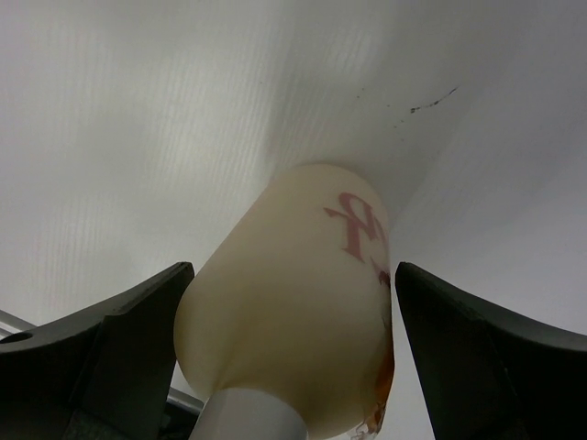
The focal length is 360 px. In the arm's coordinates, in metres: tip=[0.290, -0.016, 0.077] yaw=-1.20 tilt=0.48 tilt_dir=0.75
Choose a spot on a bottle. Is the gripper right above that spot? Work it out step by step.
Bottle: at (293, 302)
Going straight down, the gripper lands at: (292, 270)
Gap right in the picture ≈ 0.010 m
Gap up in the picture ≈ 0.020 m, after correcting for the viewing angle (in raw pixels, the point is below the landing spot)
Picture right, in the arm's axes = (cos(yaw), sin(yaw)) = (cos(-1.20), sin(-1.20)) = (0.362, -0.932)
Picture up, in the arm's axes = (-sin(yaw), cos(yaw)) = (0.932, 0.362)
Move = gap right * picture right + gap up * picture up = 0.010 * (0.362, -0.932) + 0.020 * (0.932, 0.362) = (0.022, -0.002) m
Target = tip + move = (0.290, -0.016) + (0.022, -0.002) = (0.312, -0.018) m
Length of the move = sqrt(0.022^2 + (-0.002)^2) = 0.022 m
Lined up (within 0.02 m)? 0.022 >= 0.02, so no
